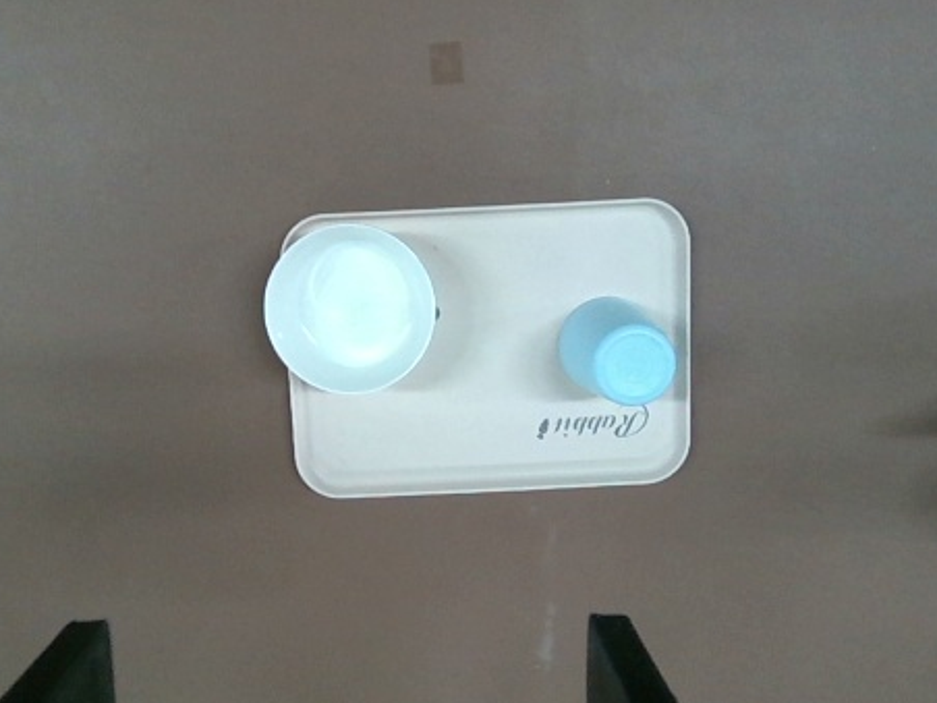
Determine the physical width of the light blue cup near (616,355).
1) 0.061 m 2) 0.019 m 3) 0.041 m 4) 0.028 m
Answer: 1
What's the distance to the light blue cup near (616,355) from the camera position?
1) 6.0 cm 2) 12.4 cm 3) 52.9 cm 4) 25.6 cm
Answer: 3
